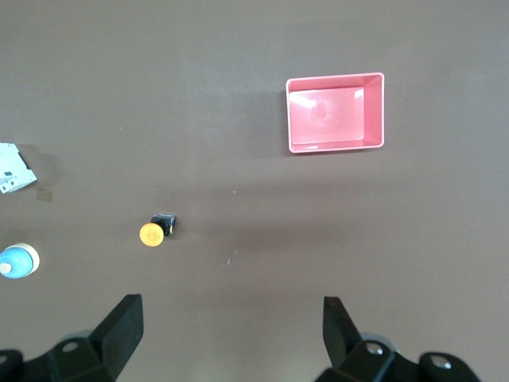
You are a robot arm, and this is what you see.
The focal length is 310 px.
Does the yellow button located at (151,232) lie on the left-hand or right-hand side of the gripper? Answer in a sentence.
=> To reach the yellow button located at (151,232), the hand has to go left.
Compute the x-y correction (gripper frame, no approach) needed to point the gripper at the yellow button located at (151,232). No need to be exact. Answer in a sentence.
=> To center the yellow button located at (151,232) on the tool axis, the gripper moves 16 centimetres left and 4 centimetres down.
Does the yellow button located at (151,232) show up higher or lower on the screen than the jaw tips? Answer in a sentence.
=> In the photo, the yellow button located at (151,232) appears higher than the jaw tips.
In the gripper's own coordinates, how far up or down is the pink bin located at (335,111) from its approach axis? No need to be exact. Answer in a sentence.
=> In the tool frame, the vertical correction needed to align with the pink bin located at (335,111) is 16 centimetres up.
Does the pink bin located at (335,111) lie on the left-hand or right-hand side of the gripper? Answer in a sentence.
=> To reach the pink bin located at (335,111), the hand has to go right.
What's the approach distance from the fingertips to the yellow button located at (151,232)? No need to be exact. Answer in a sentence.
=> Depth-wise, along the approach, the yellow button located at (151,232) lies in front of the fingers by 33 centimetres.
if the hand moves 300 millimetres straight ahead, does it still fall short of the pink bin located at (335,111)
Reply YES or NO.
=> YES
